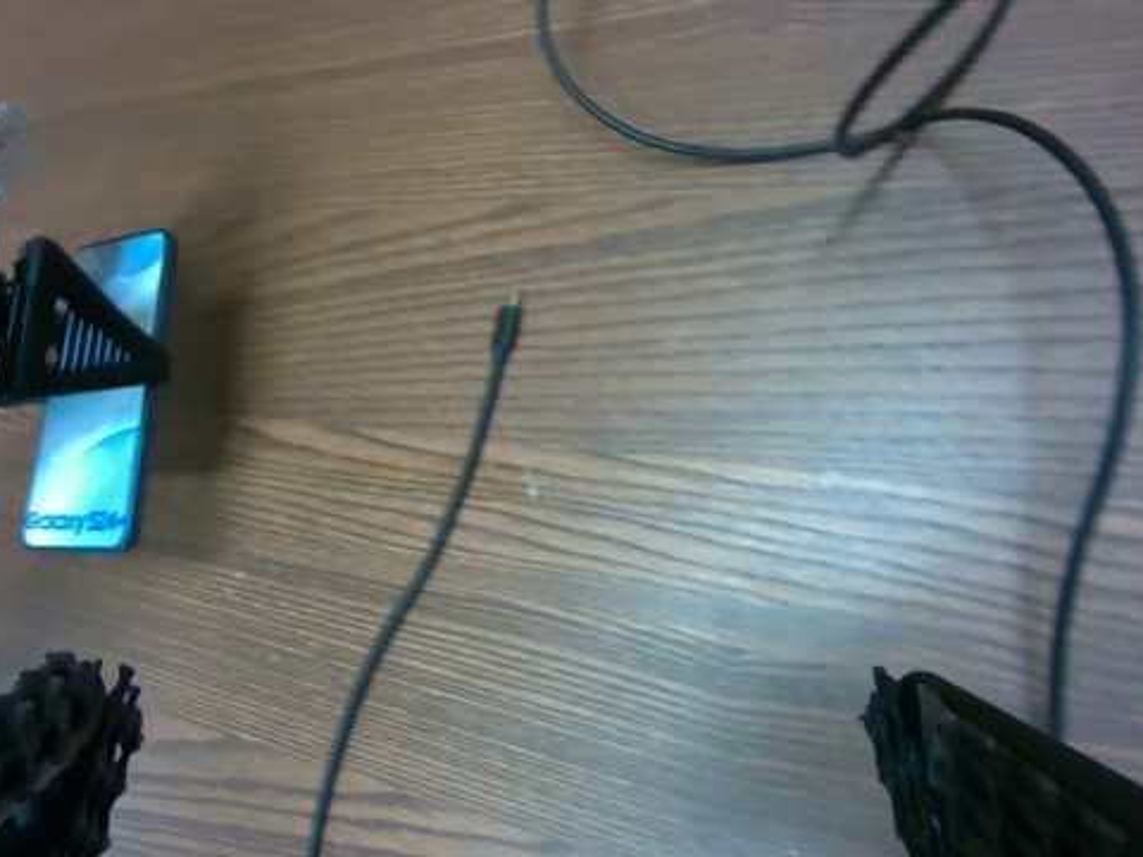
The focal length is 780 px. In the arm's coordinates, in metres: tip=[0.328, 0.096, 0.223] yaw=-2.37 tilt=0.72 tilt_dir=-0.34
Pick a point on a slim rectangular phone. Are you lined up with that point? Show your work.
Slim rectangular phone: pixel (96, 429)
Going straight down, the gripper lands at: (730, 624)
Offset right in the image ≈ -0.281 m
Offset up in the image ≈ 0.085 m
Image right, in the arm's axes = (cos(yaw), sin(yaw)) = (cos(-2.37), sin(-2.37)) = (-0.717, -0.697)
Image up, in the arm's axes = (-sin(yaw), cos(yaw)) = (0.697, -0.717)
Move = offset right * image right + offset up * image up = -0.281 * (-0.717, -0.697) + 0.085 * (0.697, -0.717) = (0.261, 0.135) m
Goal = tip + move = (0.328, 0.096) + (0.261, 0.135) = (0.589, 0.231) m
Distance to move = sqrt(0.261^2 + 0.135^2) = 0.294 m
Lined up (within 0.02 m)? 0.294 >= 0.02, so no
